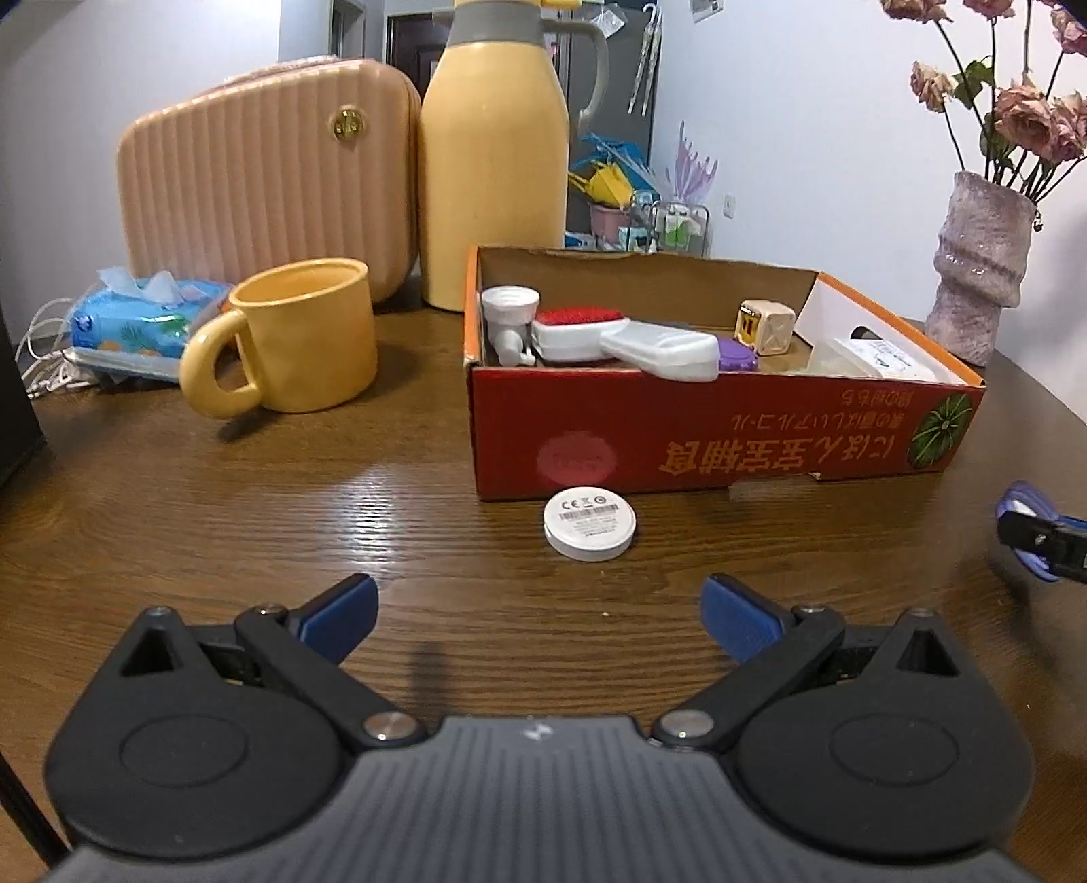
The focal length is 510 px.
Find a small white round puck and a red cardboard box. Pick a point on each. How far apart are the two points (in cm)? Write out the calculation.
Small white round puck: at (589, 521), depth ~ 22.1 cm
Red cardboard box: at (679, 442), depth ~ 23.2 cm
Difference across the image ~ 5.6 cm
Depth difference = 23.2 - 22.1 = 1.1 cm
Distance = sqrt(difference across the image**2 + depth difference**2) = sqrt(5.6**2 + 1.1**2) = 5.7 cm
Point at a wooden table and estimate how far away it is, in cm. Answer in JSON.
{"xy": [271, 517], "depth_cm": 22.6}
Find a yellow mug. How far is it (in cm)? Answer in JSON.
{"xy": [305, 347], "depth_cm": 27.9}
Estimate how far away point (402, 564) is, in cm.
21.0
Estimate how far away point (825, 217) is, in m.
1.094
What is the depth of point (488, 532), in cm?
22.9
